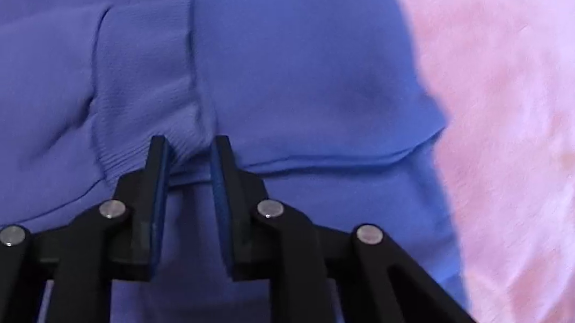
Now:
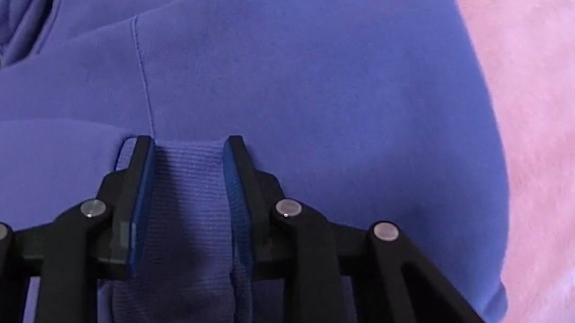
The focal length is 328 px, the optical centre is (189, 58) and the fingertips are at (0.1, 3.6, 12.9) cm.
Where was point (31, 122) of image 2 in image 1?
[32, 17]
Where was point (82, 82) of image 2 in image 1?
out of view
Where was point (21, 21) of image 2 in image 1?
out of view
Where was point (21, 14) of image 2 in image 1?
out of view
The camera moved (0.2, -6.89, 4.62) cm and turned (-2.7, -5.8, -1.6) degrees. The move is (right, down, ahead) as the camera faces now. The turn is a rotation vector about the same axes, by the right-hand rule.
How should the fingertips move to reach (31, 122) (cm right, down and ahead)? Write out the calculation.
Match in image 1: (32, 17)
Lens distortion: too large to triangulate
Estimated depth: about 14.9 cm
Right of the camera: about -7.9 cm
Down from the camera: about 3.2 cm
Offset = (right, down, depth) - fingertips = (-7.9, 3.2, 14.9) - (0.1, 3.6, 12.9) = (-8.0, -0.4, 2.0) cm
Is that point where the fingertips would close? no
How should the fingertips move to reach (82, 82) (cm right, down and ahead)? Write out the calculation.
Match in image 1: out of view, so can't triangulate
Estimated depth: about 15.8 cm
Right of the camera: about -5.3 cm
Down from the camera: about 1.2 cm
Offset = (right, down, depth) - fingertips = (-5.3, 1.2, 15.8) - (0.1, 3.6, 12.9) = (-5.4, -2.4, 2.9) cm
Is that point where the fingertips would close? no
